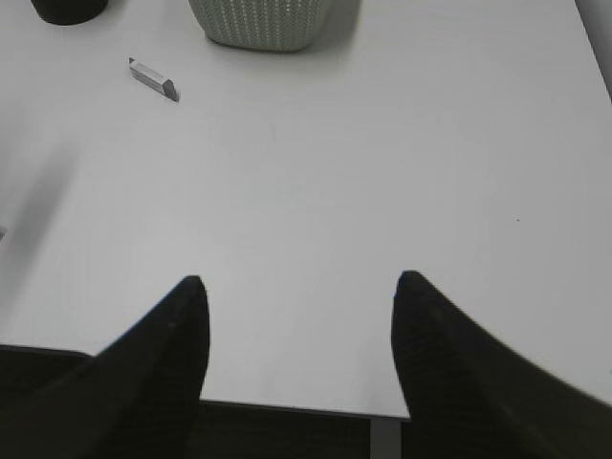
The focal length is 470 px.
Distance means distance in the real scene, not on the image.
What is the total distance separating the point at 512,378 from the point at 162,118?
41.1 cm

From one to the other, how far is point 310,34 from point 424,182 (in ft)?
0.625

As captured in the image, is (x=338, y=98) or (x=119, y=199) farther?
(x=338, y=98)

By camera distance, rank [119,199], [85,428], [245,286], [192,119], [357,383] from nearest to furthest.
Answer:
[85,428] < [357,383] < [245,286] < [119,199] < [192,119]

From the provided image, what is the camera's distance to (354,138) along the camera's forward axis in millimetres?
424

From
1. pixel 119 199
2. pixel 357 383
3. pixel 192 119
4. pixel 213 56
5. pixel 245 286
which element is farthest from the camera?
pixel 213 56

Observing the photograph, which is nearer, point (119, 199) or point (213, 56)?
point (119, 199)

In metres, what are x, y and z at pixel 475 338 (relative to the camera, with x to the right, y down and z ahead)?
(0.031, 0.023, 0.087)

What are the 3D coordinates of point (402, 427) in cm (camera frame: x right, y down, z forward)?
(6.1, 14.0, 30.8)

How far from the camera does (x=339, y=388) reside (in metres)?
0.312

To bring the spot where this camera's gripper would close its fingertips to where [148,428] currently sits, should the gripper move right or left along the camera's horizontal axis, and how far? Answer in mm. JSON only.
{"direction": "left", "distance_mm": 25}

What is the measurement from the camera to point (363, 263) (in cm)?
35.9

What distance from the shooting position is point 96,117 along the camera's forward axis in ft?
1.420

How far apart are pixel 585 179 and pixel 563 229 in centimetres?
5.8

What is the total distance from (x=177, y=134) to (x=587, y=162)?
36.2 cm

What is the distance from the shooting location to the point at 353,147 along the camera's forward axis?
1.371 ft

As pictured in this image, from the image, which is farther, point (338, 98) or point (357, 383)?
point (338, 98)

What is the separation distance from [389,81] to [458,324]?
1.323 ft

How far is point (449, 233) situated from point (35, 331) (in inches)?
12.30

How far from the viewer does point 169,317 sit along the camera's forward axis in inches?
3.71

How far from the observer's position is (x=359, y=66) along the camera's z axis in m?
0.473

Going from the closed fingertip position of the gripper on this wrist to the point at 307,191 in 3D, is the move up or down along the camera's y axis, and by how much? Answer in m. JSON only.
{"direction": "up", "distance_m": 0.043}

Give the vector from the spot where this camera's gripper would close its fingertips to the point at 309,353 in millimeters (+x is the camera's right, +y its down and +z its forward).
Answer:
(2, 71, 203)

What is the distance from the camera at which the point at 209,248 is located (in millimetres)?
364

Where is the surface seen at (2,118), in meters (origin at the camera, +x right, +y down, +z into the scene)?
(-0.278, -0.086, 0.430)

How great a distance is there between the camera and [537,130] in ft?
1.412

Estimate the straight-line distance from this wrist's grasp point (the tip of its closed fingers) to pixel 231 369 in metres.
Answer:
0.218
